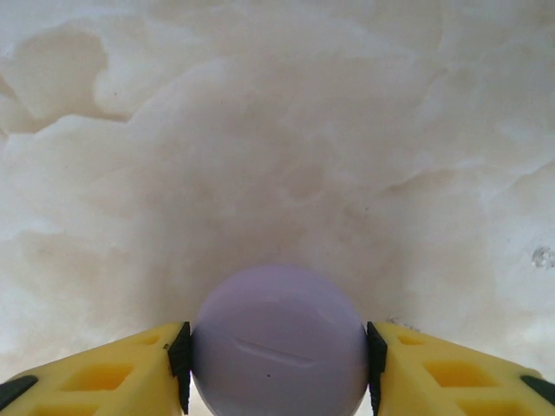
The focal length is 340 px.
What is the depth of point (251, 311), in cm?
8.7
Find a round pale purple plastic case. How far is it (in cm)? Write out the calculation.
Pixel: (280, 347)
Endpoints: (192, 341), (365, 341)
Span in pixels = 365 - 192 = 173 px
Physical span ≈ 4.6 cm
Distance from the camera = focal length * physical span / span in pixels = 340 * 4.6 / 173 = 9.0 cm
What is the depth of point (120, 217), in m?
0.101
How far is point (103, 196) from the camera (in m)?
0.100
